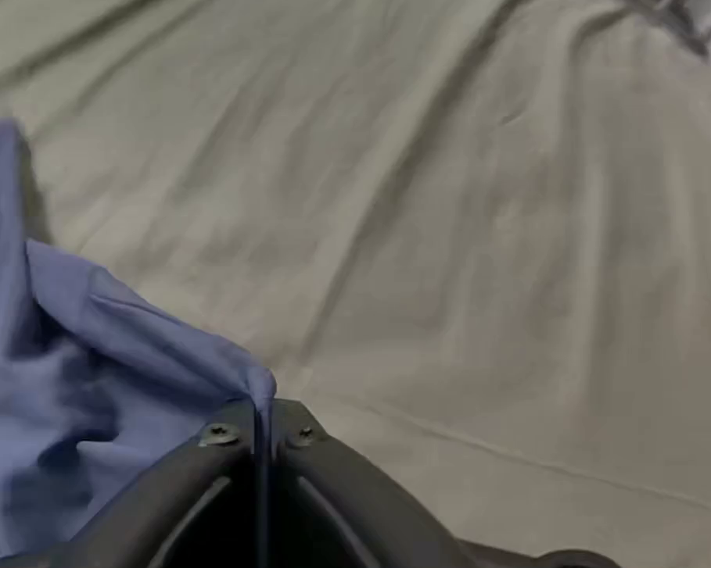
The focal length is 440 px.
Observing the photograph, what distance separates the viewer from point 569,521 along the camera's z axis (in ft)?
0.637

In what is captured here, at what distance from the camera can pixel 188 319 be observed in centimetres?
18.8

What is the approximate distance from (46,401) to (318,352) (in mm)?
117

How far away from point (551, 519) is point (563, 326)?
0.104 m

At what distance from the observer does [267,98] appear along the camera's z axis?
257 millimetres

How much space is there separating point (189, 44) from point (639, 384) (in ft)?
1.215

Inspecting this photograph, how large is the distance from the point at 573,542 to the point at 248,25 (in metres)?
0.390

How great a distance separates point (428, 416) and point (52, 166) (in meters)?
0.234

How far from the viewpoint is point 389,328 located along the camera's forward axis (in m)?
0.214

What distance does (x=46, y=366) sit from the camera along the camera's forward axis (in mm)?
144

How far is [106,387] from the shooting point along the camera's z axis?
160 millimetres

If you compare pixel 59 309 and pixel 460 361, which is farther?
pixel 460 361

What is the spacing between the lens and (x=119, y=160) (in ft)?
0.690

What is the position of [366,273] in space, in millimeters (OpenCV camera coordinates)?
(6, -5, 223)

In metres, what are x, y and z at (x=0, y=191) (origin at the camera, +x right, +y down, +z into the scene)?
(-0.175, -0.042, 0.168)

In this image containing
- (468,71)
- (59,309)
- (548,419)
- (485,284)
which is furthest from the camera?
(468,71)

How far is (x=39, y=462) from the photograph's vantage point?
13.0 centimetres

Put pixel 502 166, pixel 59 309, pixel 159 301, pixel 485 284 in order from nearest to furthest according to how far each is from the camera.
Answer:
1. pixel 59 309
2. pixel 159 301
3. pixel 485 284
4. pixel 502 166

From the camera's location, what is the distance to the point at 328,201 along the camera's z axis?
23.5 centimetres

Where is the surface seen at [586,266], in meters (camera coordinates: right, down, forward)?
(0.149, -0.006, 0.266)

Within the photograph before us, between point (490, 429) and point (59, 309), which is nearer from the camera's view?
point (59, 309)

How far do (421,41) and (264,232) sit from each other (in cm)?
23.1

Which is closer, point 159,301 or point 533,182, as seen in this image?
point 159,301
